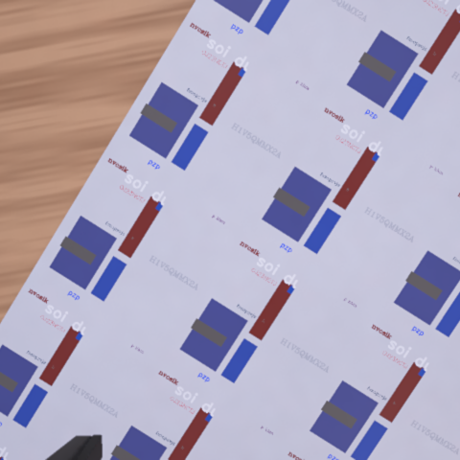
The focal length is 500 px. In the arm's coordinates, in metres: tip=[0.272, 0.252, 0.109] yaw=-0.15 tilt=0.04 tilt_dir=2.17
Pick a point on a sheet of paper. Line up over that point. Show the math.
Sheet of paper: at (302, 246)
Spot straight below the gripper: (300, 325)
Gap right in the picture ≈ 0.000 m
Gap up in the picture ≈ 0.034 m
Picture right, in the arm's axes = (cos(yaw), sin(yaw)) = (cos(-0.15), sin(-0.15)) = (0.989, -0.149)
Picture up, in the arm's axes = (-sin(yaw), cos(yaw)) = (0.149, 0.989)
Move = gap right · picture right + gap up · picture up = 0.000 · (0.989, -0.149) + 0.034 · (0.149, 0.989) = (0.005, 0.034) m
Goal = tip + move = (0.272, 0.252) + (0.005, 0.034) = (0.277, 0.286) m
Distance to move = √(0.005² + 0.034²) = 0.034 m
Lined up before the move (within 0.02 m)? 0.034 ≥ 0.02, so no
